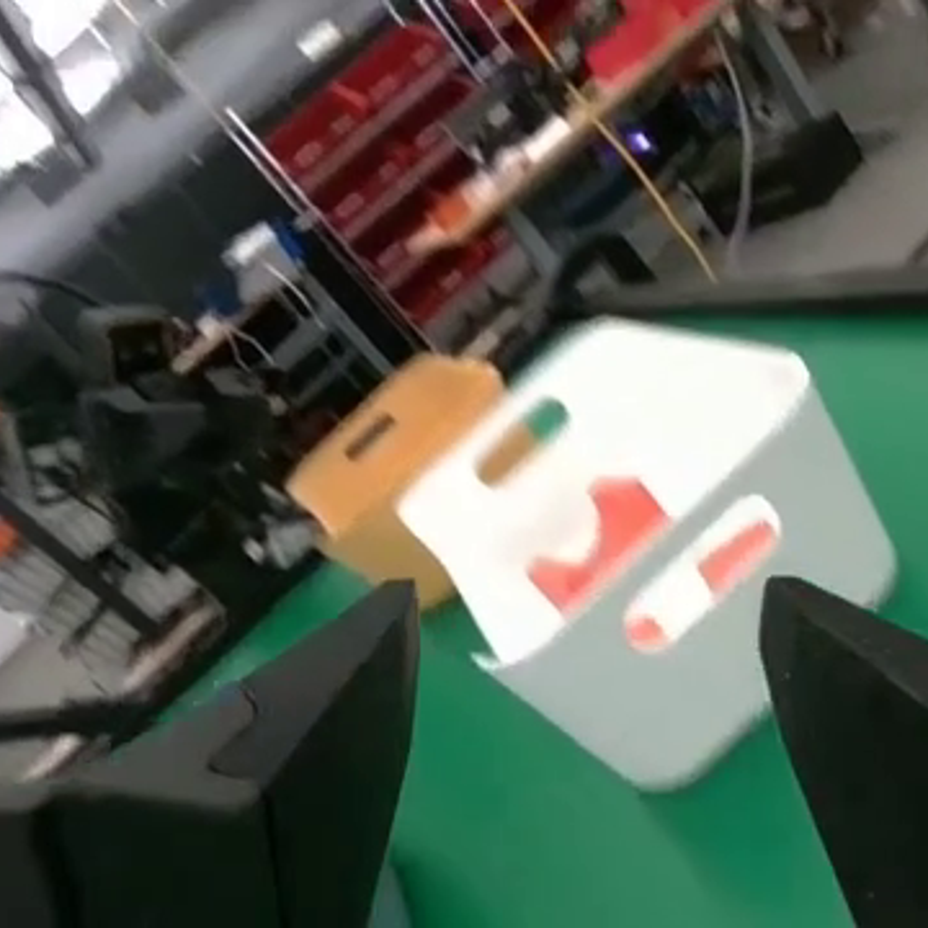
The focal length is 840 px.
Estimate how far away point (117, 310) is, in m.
0.54
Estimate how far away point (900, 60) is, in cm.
329.1
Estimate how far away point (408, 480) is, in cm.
42.6
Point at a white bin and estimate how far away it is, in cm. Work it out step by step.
Pixel: (761, 442)
Endpoints: (503, 683), (810, 381)
Span in the image = sqrt((810 - 503)^2 + (683 - 381)^2) = 431 px
Actual span ≈ 12.5 cm
Distance = focal length * actual span / span in the image = 840 * 12.5 / 431 = 24.4 cm
